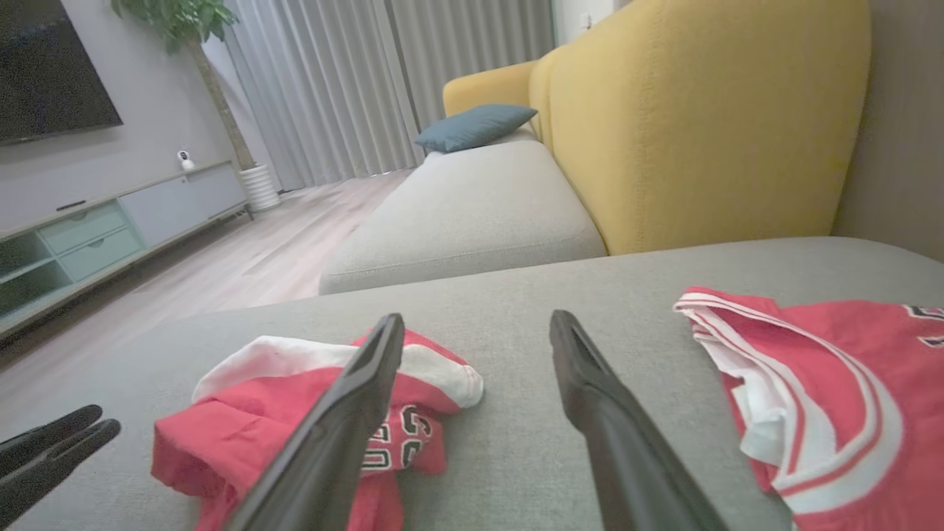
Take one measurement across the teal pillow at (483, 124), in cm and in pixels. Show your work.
Physical size ~ 55.4 cm
Edges: (422, 148), (529, 107)
Size in the image = sqrt((529 - 422)**2 + (148 - 107)**2) = 115 px
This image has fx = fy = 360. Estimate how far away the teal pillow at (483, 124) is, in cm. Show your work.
Distance = focal length * physical size / size in the image = 360 * 55.4 / 115 = 173.4 cm
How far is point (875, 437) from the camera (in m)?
0.159
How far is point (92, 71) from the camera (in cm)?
209.0
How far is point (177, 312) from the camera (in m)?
1.579
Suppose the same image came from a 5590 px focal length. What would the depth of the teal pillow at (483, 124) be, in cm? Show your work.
Distance = focal length * physical size / size in the image = 5590 * 55.4 / 115 = 2692.9 cm
